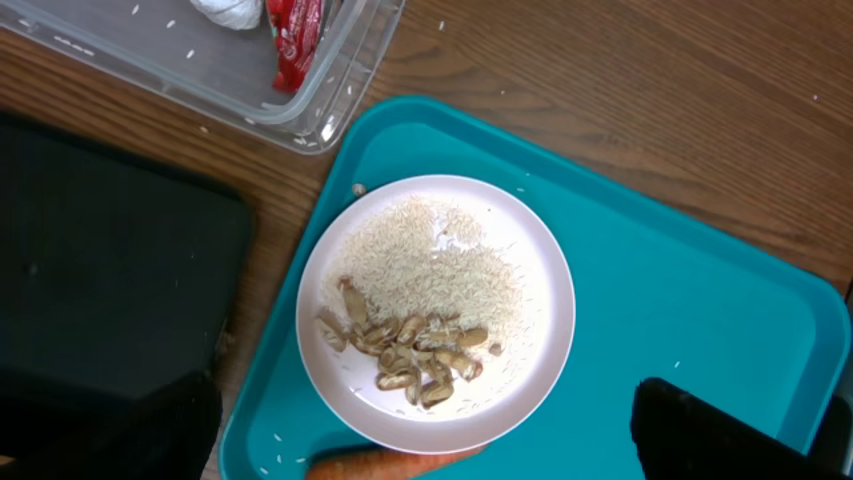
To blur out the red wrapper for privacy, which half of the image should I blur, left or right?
Left.
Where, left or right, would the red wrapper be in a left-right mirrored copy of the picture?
Right.
